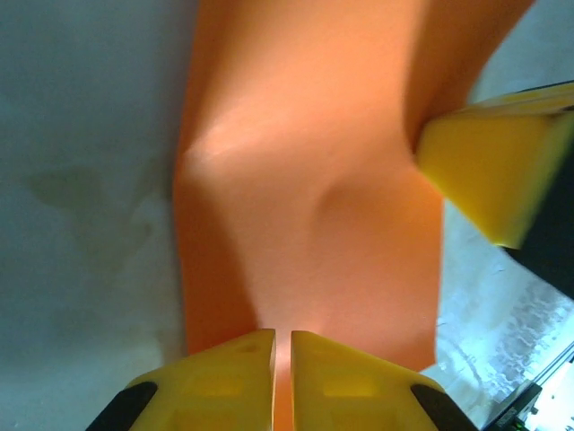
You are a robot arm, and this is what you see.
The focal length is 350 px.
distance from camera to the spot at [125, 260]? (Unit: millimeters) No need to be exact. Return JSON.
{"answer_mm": 67}

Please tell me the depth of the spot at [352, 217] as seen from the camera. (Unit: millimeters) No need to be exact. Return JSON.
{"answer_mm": 102}

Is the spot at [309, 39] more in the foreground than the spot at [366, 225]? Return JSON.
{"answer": true}

